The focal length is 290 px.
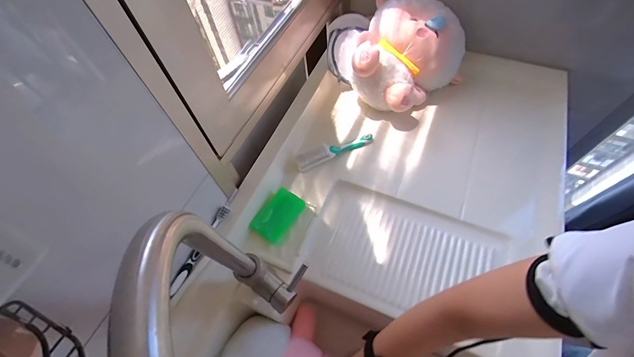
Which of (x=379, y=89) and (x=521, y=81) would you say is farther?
(x=521, y=81)

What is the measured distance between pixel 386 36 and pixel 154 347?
71.0cm

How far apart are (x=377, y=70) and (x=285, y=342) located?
598 millimetres

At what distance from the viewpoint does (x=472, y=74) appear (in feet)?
2.405

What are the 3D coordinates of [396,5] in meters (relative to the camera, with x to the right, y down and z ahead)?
(0.182, -0.395, 0.661)

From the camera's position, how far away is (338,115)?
73.9 cm

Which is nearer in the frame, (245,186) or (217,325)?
(217,325)

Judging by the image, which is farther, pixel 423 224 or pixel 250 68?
pixel 423 224

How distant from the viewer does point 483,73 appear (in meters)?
0.738

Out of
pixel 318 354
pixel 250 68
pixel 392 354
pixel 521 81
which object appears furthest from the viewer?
pixel 521 81

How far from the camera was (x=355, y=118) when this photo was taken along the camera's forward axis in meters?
0.730

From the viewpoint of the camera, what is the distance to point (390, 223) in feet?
1.992

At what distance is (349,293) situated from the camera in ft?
1.782

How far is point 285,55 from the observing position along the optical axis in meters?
0.808

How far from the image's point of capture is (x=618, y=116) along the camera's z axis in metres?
0.844

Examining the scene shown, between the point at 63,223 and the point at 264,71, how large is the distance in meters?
0.578

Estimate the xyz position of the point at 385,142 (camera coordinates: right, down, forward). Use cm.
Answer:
(16.3, -8.5, 68.7)

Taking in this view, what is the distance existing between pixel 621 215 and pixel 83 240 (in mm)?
1400

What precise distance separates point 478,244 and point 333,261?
28.2 centimetres

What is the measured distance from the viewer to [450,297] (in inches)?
13.68

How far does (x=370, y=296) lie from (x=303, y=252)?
0.149 meters

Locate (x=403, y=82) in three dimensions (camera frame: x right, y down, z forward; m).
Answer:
(0.199, -0.218, 0.663)

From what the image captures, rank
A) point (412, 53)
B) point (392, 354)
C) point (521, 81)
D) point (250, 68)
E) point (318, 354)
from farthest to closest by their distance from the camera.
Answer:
point (521, 81)
point (412, 53)
point (318, 354)
point (250, 68)
point (392, 354)
